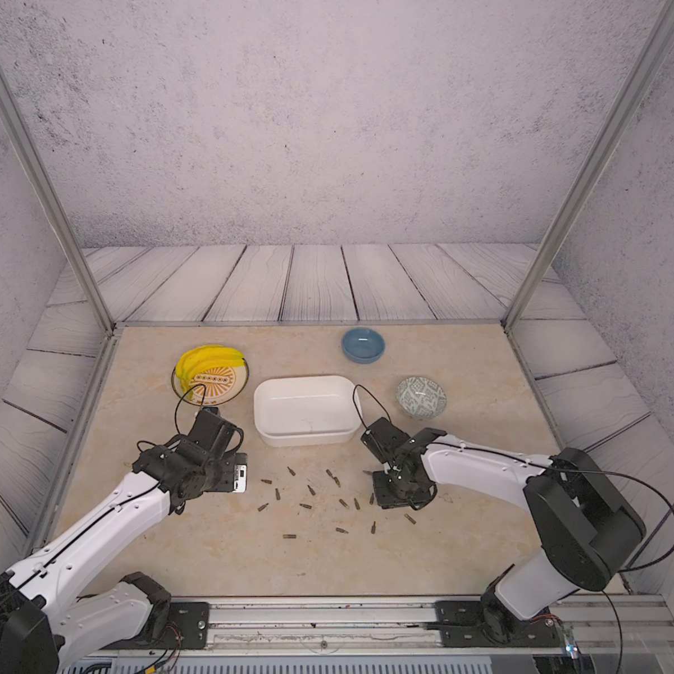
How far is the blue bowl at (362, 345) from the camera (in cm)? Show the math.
Edge pixels: (341, 345), (384, 345)
Physical size ≈ 11.7 cm
Size in the image = 384 - 341 = 43 px
Focal length ≈ 420 px
Distance = focal length * physical size / size in the image = 420 * 11.7 / 43 = 114.3 cm
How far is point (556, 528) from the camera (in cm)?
45.3
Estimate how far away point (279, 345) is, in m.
1.19
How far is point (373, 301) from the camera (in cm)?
121.7
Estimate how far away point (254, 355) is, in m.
1.16
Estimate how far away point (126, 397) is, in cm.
107.4
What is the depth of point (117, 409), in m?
1.05
